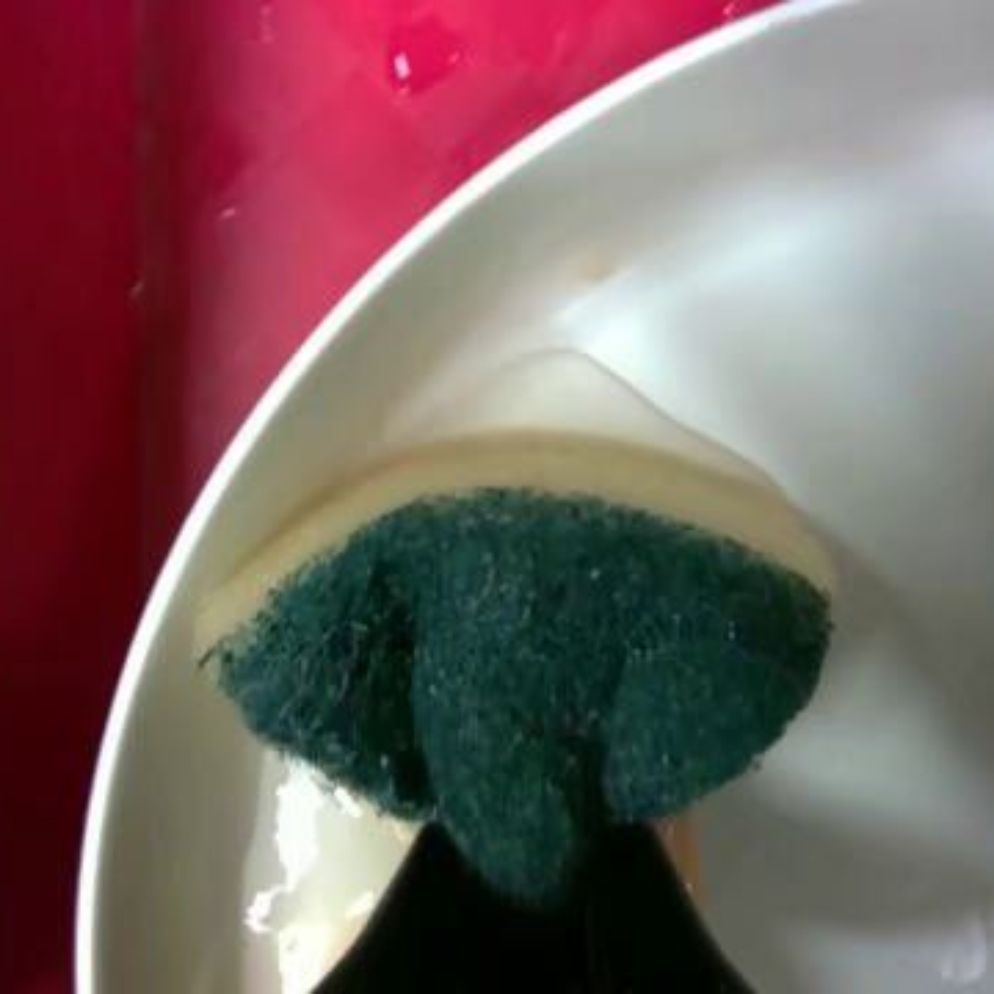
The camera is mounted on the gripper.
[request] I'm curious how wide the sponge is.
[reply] 4.6 cm.
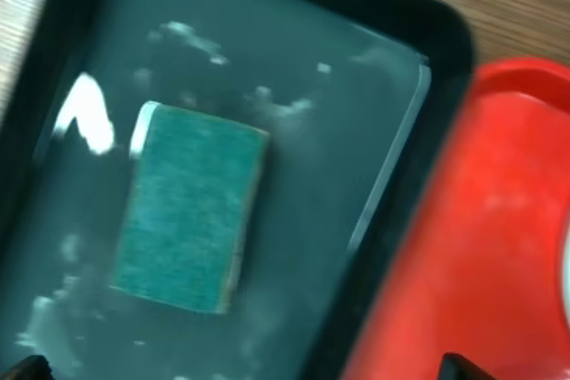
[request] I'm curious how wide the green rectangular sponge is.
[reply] 5.5 cm.
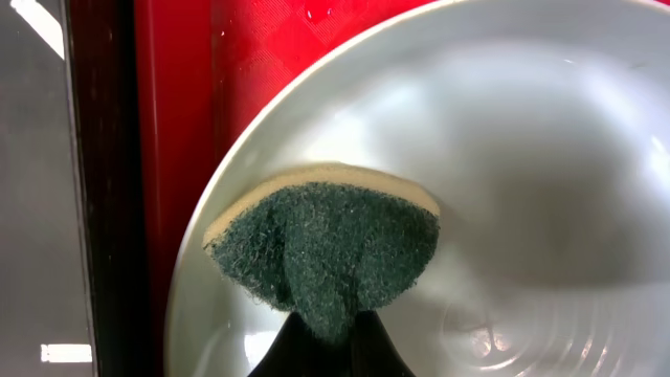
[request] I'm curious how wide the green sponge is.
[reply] 4.6 cm.
